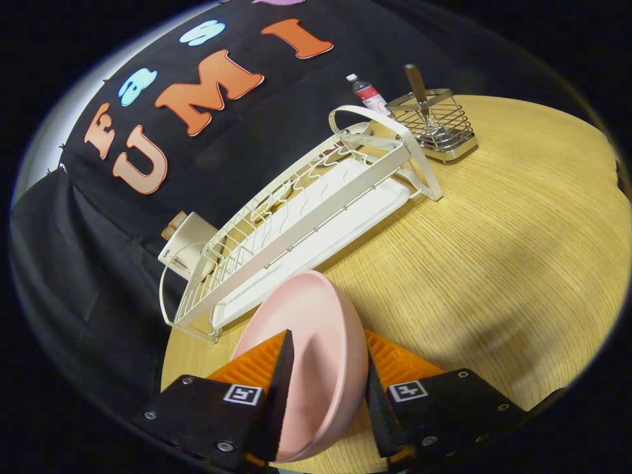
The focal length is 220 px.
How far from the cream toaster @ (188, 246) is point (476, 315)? Approximately 0.593 meters
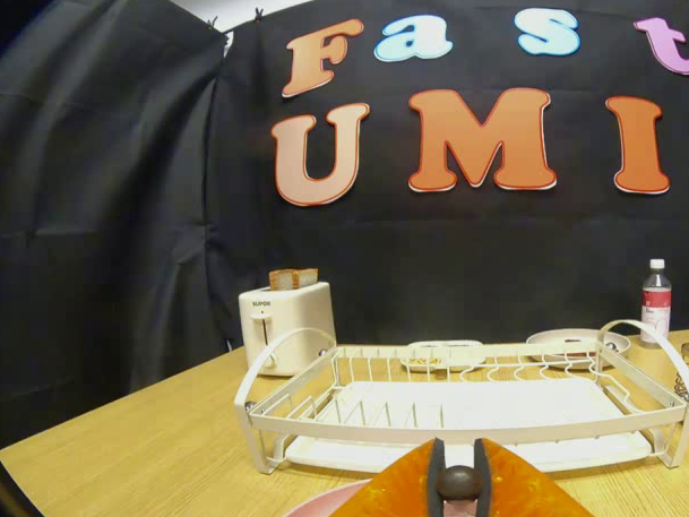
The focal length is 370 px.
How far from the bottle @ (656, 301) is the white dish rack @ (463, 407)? Approximately 0.471 meters
